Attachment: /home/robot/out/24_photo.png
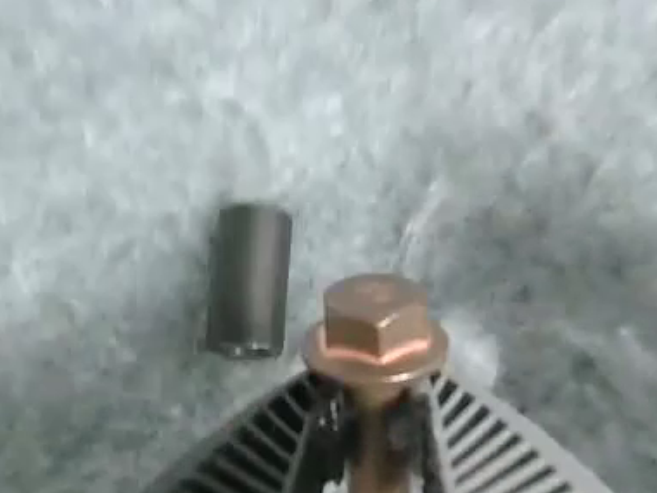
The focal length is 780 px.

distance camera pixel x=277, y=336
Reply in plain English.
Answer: It's 19.2 centimetres away.
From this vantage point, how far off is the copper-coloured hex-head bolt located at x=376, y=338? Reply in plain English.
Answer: 11.0 centimetres, roughly.
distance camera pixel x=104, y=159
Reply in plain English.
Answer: I'd say 22.1 centimetres.
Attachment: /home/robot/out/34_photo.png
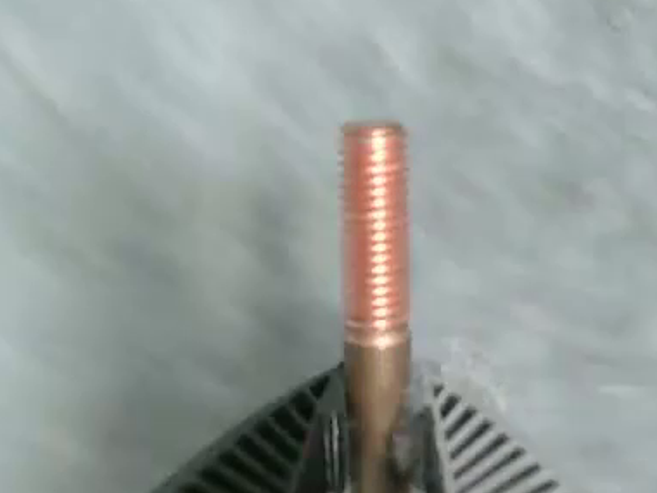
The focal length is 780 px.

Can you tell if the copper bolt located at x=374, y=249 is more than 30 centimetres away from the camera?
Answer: no
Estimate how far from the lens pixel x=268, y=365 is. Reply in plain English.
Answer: The depth is 20.1 centimetres.
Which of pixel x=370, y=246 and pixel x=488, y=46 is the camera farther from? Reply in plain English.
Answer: Pixel x=488, y=46 is further.
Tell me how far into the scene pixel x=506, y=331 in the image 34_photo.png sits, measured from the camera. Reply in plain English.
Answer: Somewhere near 17.0 centimetres.
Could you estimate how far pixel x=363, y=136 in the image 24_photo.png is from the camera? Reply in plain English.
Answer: It's 22.0 centimetres away.
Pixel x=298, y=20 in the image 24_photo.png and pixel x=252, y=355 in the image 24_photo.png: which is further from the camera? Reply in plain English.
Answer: Pixel x=298, y=20 in the image 24_photo.png is further away.
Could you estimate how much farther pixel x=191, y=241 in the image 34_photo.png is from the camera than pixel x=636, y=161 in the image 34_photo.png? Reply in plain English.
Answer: Looks like 5.5 centimetres.
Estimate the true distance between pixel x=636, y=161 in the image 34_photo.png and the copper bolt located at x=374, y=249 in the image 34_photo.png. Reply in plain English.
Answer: Roughly 6.5 centimetres in a straight line.
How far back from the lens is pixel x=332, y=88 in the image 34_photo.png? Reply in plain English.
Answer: Estimated at 18.1 centimetres.
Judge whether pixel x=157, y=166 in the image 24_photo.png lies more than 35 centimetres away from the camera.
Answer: no
